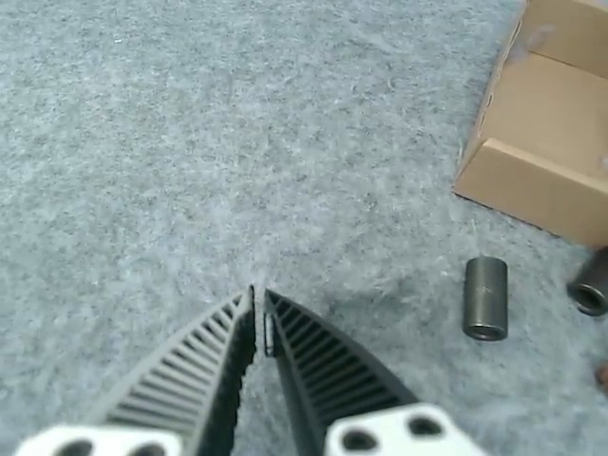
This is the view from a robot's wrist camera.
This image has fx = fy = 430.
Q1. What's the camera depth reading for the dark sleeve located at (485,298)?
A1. approx. 19.1 centimeters

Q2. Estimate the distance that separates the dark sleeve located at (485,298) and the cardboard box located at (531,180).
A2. approx. 6.8 centimeters

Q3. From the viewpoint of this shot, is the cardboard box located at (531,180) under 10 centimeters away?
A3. no

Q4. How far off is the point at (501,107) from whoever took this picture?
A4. approx. 28.0 centimeters

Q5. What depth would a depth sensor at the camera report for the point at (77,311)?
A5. approx. 19.4 centimeters

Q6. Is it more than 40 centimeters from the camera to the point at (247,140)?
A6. no

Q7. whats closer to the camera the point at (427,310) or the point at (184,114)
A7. the point at (427,310)

